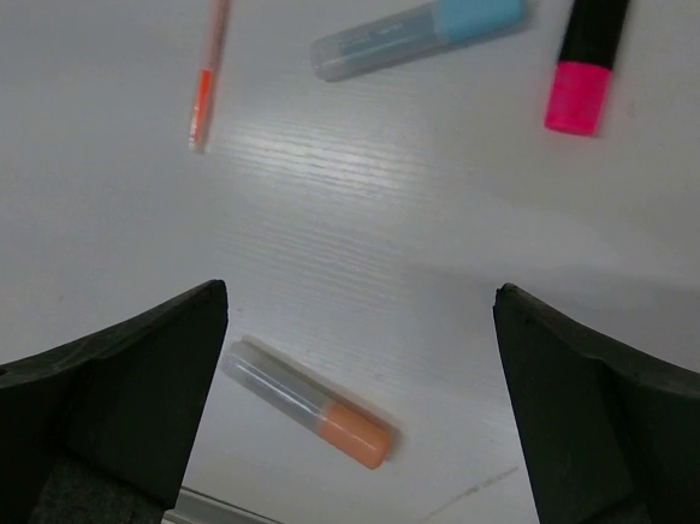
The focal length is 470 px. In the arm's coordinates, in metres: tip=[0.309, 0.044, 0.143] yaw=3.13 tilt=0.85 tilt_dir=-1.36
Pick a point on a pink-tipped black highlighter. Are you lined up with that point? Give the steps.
Pink-tipped black highlighter: at (595, 28)
Going straight down, the gripper lands at: (424, 255)
Offset right in the image ~ 0.088 m
Offset up in the image ~ 0.116 m
Image right, in the arm's axes = (cos(yaw), sin(yaw)) = (cos(3.13), sin(3.13)) = (-1.000, 0.012)
Image up, in the arm's axes = (-sin(yaw), cos(yaw)) = (-0.012, -1.000)
Move = offset right * image right + offset up * image up = 0.088 * (-1.000, 0.012) + 0.116 * (-0.012, -1.000) = (-0.089, -0.115) m
Goal = tip + move = (0.309, 0.044) + (-0.089, -0.115) = (0.220, -0.071) m
Distance to move = sqrt((-0.089)**2 + (-0.115)**2) = 0.145 m
Lined up (within 0.02 m)? 0.145 >= 0.02, so no
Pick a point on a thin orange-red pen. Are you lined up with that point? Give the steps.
Thin orange-red pen: at (218, 31)
Going straight down, the gripper lands at: (424, 255)
Offset right in the image ~ -0.131 m
Offset up in the image ~ 0.138 m
Image right, in the arm's axes = (cos(yaw), sin(yaw)) = (cos(3.13), sin(3.13)) = (-1.000, 0.012)
Image up, in the arm's axes = (-sin(yaw), cos(yaw)) = (-0.012, -1.000)
Move = offset right * image right + offset up * image up = -0.131 * (-1.000, 0.012) + 0.138 * (-0.012, -1.000) = (0.129, -0.140) m
Goal = tip + move = (0.309, 0.044) + (0.129, -0.140) = (0.438, -0.096) m
Distance to move = sqrt(0.129**2 + (-0.140)**2) = 0.190 m
Lined up (within 0.02 m)? 0.190 >= 0.02, so no
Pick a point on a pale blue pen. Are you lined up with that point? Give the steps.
Pale blue pen: at (482, 10)
Going straight down, the gripper lands at: (424, 255)
Offset right in the image ~ 0.033 m
Offset up in the image ~ 0.129 m
Image right, in the arm's axes = (cos(yaw), sin(yaw)) = (cos(3.13), sin(3.13)) = (-1.000, 0.012)
Image up, in the arm's axes = (-sin(yaw), cos(yaw)) = (-0.012, -1.000)
Move = offset right * image right + offset up * image up = 0.033 * (-1.000, 0.012) + 0.129 * (-0.012, -1.000) = (-0.035, -0.129) m
Goal = tip + move = (0.309, 0.044) + (-0.035, -0.129) = (0.274, -0.085) m
Distance to move = sqrt((-0.035)**2 + (-0.129)**2) = 0.134 m
Lined up (within 0.02 m)? 0.134 >= 0.02, so no
